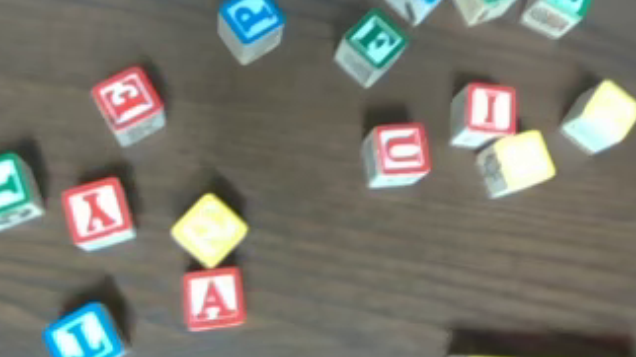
Tell me the distance from the viewpoint to pixel (168, 70).
=> Relative to the camera, pixel (168, 70) sits at a depth of 0.391 meters.
How far is pixel (198, 30) located from pixel (396, 227)?
=> Pixel (396, 227) lies at a distance from pixel (198, 30) of about 0.173 meters.
i need the depth for pixel (396, 227)
=> Pixel (396, 227) has a depth from the camera of 0.392 meters.
i need the depth for pixel (573, 306)
=> From the viewpoint of this photo, pixel (573, 306) is 0.400 meters away.
